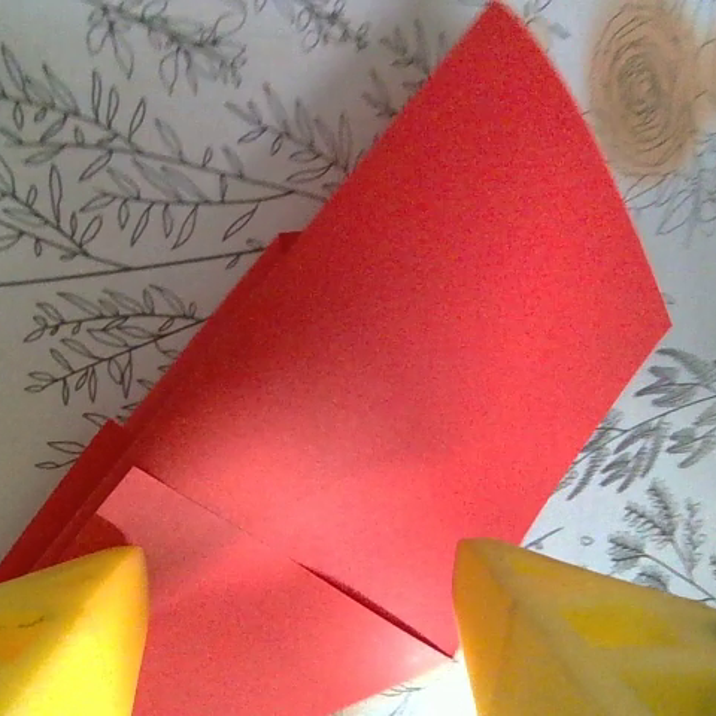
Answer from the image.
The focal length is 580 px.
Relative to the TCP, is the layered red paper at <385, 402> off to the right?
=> yes
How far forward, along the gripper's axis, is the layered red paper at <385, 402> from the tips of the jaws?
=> 2.8 centimetres
